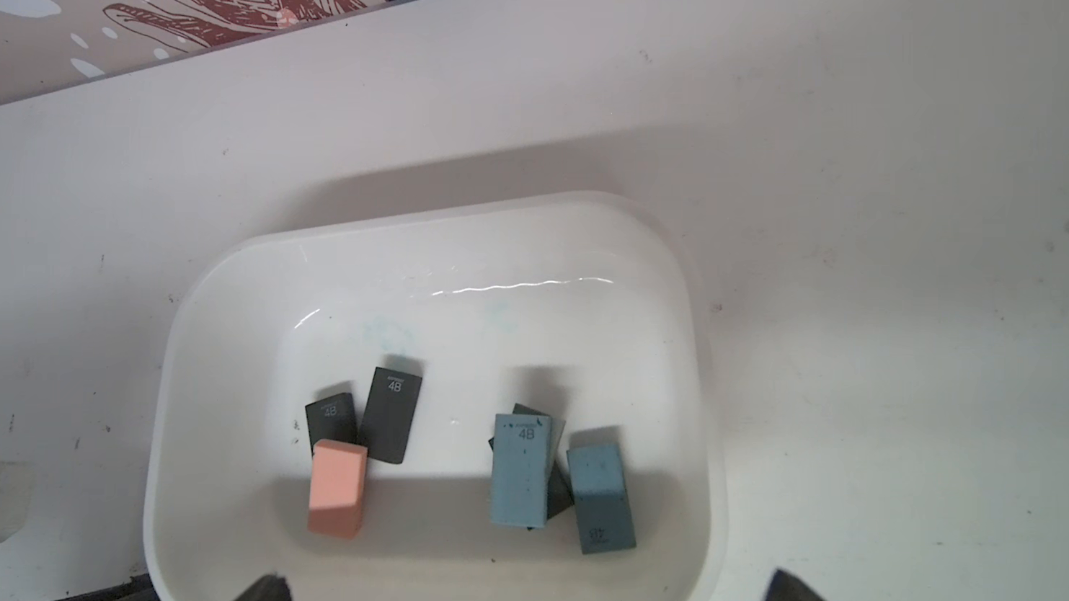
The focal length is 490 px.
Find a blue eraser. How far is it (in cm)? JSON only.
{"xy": [595, 462], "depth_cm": 22.8}
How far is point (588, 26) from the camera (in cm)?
29.5
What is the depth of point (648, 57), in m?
0.281
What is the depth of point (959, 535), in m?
0.201
